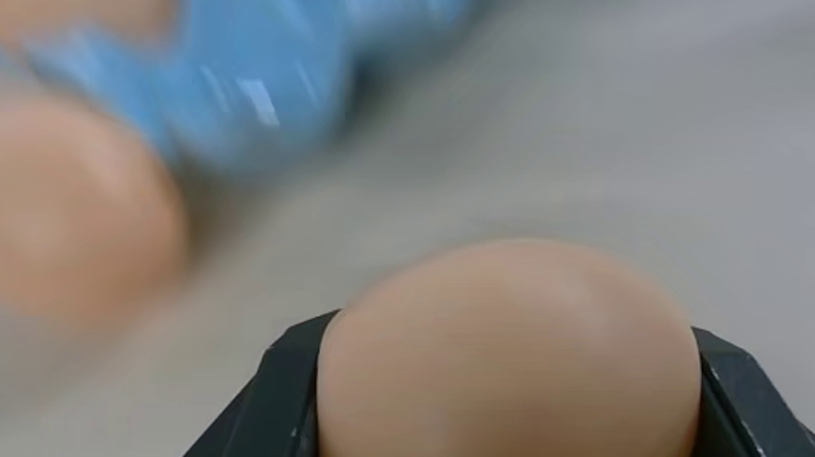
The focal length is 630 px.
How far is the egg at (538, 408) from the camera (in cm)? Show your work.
Physical size ≈ 4.2 cm
Endpoints: (317, 408), (697, 408)
Apparent size = 697 - 317 = 380 px
Distance = focal length * physical size / apparent size = 630 * 4.2 / 380 = 7.0 cm
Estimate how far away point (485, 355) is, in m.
0.068
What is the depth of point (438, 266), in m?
0.076
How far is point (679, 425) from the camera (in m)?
0.069
